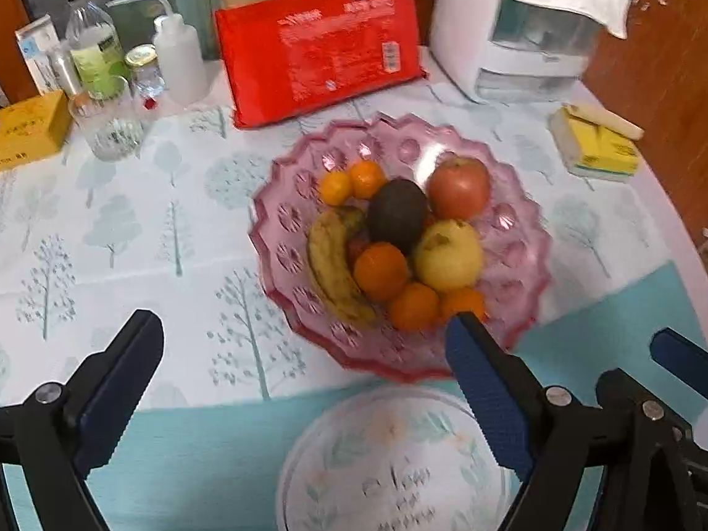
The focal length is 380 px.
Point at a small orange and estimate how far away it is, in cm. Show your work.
Position in the image: (382, 274)
Endpoints: (362, 291), (401, 252)
Size in the image = √((401 - 362)² + (291 - 252)²) = 55 px
Actual size ≈ 4.4 cm
Distance from the camera = focal length · actual size / size in the image = 380 · 4.4 / 55 = 30.4 cm
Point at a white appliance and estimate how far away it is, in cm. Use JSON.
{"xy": [526, 45], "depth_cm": 42.4}
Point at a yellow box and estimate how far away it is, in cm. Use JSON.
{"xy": [25, 132], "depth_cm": 43.6}
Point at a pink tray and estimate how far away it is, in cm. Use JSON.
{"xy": [406, 146], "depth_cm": 40.4}
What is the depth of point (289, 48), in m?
0.417
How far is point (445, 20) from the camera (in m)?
0.491
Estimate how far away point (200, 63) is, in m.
0.496
